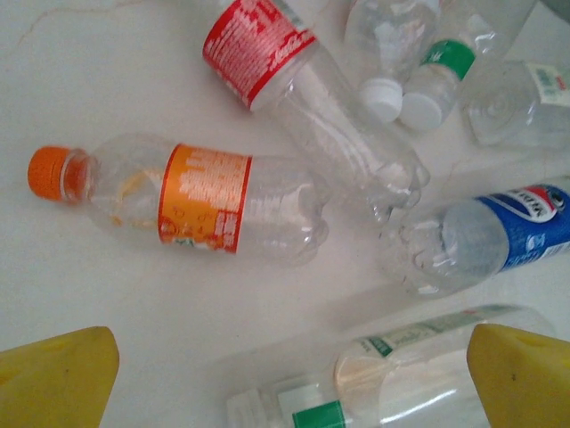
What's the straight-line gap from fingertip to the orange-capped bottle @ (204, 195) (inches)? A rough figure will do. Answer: About 4 in
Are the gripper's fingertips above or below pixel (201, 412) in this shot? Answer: Above
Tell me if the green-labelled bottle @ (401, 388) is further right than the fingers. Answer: Yes
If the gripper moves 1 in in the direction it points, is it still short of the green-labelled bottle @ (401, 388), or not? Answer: Yes
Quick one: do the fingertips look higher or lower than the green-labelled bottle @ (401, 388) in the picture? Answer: Higher
